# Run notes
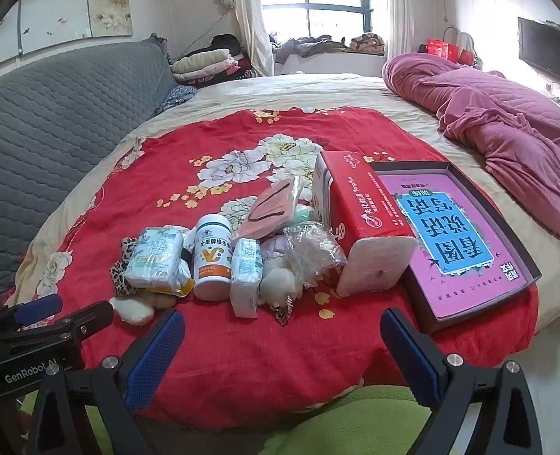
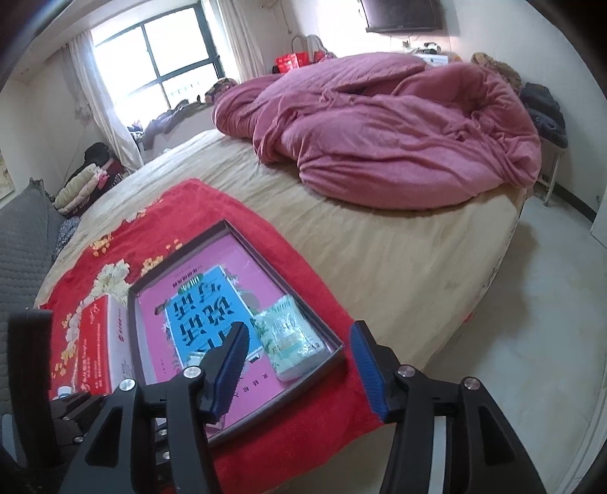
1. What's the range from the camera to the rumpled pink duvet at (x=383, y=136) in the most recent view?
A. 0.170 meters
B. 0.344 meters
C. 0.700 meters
B
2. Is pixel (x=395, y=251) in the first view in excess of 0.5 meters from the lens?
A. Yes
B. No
B
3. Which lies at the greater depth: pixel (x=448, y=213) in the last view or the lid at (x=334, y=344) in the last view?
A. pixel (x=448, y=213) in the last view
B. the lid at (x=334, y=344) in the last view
A
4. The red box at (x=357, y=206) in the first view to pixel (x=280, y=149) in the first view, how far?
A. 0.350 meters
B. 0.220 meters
A
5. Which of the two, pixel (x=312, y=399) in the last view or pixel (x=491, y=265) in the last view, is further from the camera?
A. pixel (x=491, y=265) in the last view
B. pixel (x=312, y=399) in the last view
A
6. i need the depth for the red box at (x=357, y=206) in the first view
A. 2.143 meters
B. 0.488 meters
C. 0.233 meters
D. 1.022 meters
C
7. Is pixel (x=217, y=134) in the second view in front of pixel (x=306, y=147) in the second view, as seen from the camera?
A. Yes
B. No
B
